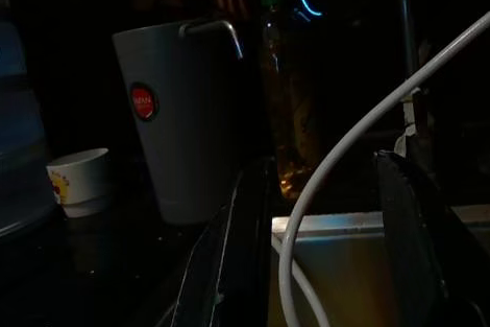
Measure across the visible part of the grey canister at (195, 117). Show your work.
Physical size ≈ 12.4 cm
Edges: (138, 133), (237, 107)
Apparent size = √((237 - 138)² + (133 - 107)²) = 102 px
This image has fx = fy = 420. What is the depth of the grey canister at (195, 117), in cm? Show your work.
Depth = focal length × physical size / apparent size = 420 × 12.4 / 102 = 51.1 cm
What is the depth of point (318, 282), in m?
0.478
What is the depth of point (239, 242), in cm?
7.4
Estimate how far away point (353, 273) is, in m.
0.477
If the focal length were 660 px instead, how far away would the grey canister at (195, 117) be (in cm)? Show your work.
Depth = focal length × physical size / apparent size = 660 × 12.4 / 102 = 80.2 cm
